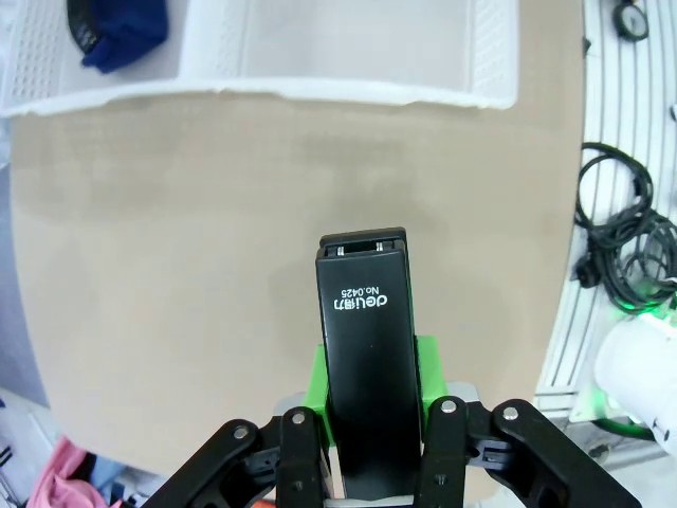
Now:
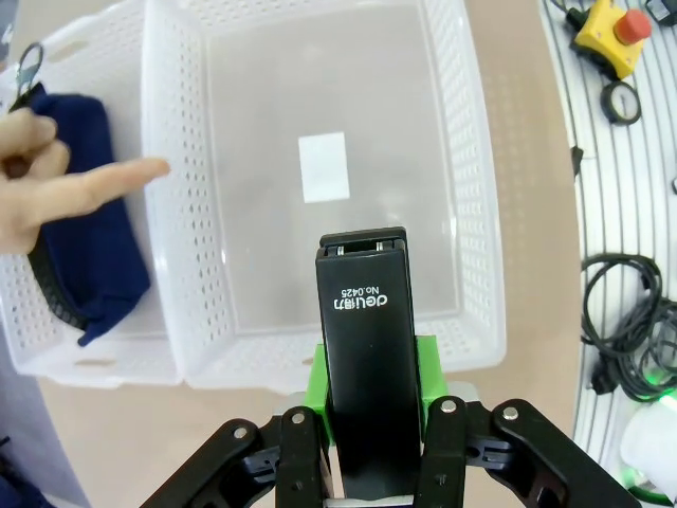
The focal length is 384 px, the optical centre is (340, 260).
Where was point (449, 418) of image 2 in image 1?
on the gripper
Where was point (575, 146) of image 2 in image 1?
[584, 36]
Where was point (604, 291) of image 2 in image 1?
[597, 179]
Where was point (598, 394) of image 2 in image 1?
[581, 286]
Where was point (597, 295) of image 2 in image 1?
[589, 181]
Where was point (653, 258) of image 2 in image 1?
[646, 167]
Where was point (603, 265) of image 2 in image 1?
[598, 154]
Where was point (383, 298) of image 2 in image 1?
moved
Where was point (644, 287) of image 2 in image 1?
[636, 192]
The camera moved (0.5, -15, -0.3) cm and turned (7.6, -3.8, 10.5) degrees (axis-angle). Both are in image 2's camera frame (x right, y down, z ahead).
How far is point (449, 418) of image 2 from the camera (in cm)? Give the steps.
In image 1: it moves with the camera, so can't triangulate
Depth ≈ 9.6 cm
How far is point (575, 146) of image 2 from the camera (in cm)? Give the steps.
In image 1: (584, 36)
Lens distortion: too large to triangulate
Depth ≈ 37.9 cm
